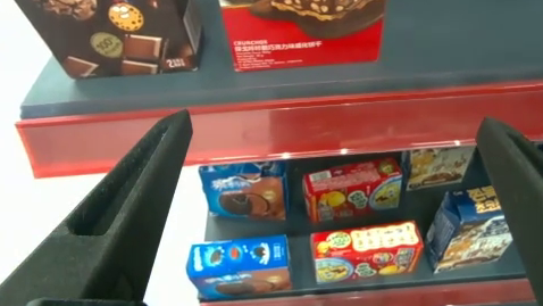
### In this image, which is closer: the spot at (381, 54) or the spot at (481, 278)?
The spot at (381, 54)

### In this image, which is closer: the spot at (312, 97) or the spot at (382, 188)?
The spot at (312, 97)

### quick q: the spot at (253, 106) under 40 cm from the cam?
Yes

### What's the range from the camera to the spot at (458, 139)? Give it in centimeters.
Roughly 21 cm

### Give me the range from the camera to the spot at (57, 29). Give it in centimeters.
Roughly 20 cm

### The spot at (381, 54) and the spot at (312, 97): distance? Give it in centimeters.
Roughly 5 cm

